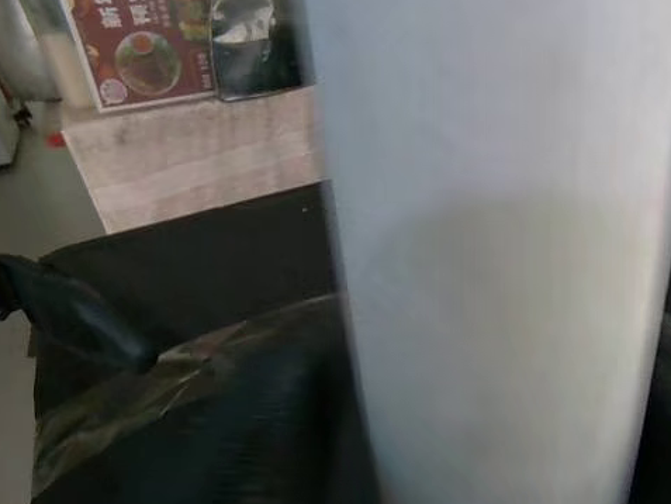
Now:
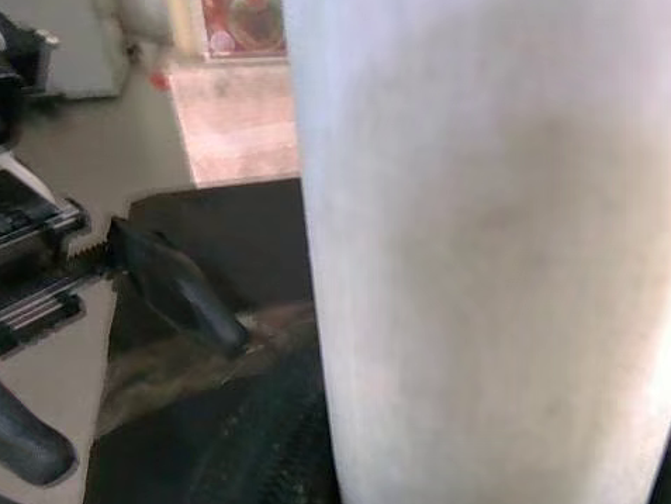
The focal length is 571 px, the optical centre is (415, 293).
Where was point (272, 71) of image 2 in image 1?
[170, 112]
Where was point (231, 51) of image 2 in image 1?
[124, 98]
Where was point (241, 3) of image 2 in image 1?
[126, 48]
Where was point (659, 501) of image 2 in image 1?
on the gripper
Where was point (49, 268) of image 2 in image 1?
out of view
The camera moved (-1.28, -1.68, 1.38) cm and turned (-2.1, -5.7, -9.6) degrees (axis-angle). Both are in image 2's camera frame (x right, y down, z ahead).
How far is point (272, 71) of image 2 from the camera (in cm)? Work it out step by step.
In image 1: (170, 112)
Lens distortion: small
Corrected for the turn = (170, 112) rotated by (2.1, 5.7, 9.6) degrees = (266, 62)
Disparity in y = 62 - 71 = -9 px, too small to triangulate
Depth by eye ~ 75.4 cm
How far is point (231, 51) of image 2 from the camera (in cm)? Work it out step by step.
In image 1: (124, 98)
Lens distortion: small
Corrected for the turn = (124, 98) rotated by (2.1, 5.7, 9.6) degrees = (225, 43)
Disparity in y = 43 - 51 = -8 px, too small to triangulate
Depth by eye ~ 73.1 cm
